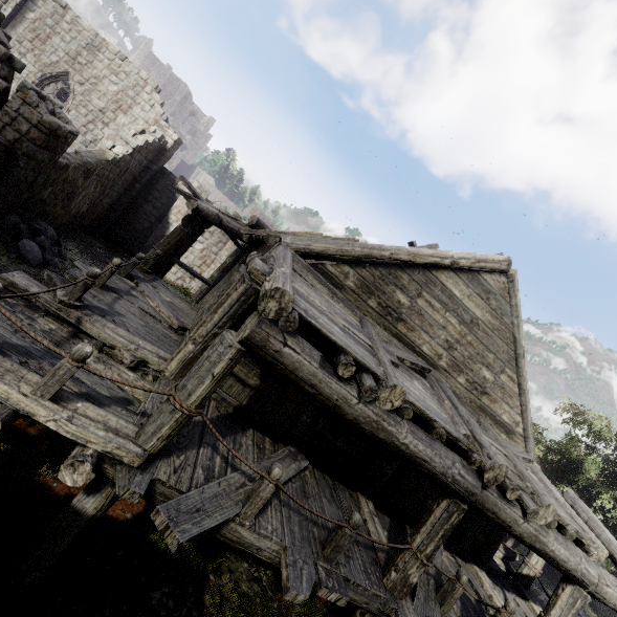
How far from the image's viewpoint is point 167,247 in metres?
10.1

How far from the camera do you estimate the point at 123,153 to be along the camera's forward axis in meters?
16.2

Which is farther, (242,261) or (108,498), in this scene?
(242,261)

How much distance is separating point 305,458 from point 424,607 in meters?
2.94

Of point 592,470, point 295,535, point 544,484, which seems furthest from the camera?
point 592,470

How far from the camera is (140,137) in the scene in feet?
56.2

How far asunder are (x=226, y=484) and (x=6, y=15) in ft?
84.4

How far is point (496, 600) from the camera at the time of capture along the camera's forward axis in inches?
312

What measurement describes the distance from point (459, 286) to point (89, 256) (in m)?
16.2

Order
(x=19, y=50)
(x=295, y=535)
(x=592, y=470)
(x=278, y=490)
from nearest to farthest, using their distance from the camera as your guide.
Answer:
(x=295, y=535) < (x=278, y=490) < (x=592, y=470) < (x=19, y=50)

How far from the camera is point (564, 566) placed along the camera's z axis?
6527mm

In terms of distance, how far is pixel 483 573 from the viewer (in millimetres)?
8675

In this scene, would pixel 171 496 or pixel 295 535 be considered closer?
pixel 171 496

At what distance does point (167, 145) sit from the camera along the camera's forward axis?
1934cm

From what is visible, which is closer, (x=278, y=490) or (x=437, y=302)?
(x=278, y=490)

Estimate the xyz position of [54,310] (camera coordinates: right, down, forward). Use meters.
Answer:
(-4.08, 0.02, 5.37)

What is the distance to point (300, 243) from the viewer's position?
6.54 metres

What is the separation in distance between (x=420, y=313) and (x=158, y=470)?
5788mm

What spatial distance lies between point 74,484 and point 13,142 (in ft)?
37.9

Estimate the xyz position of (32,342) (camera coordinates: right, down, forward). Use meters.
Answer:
(-3.78, 0.45, 4.58)

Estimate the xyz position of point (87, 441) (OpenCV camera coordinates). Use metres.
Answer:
(-2.44, 1.46, 3.73)

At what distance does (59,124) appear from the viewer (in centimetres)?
1021

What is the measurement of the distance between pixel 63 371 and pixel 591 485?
1800cm
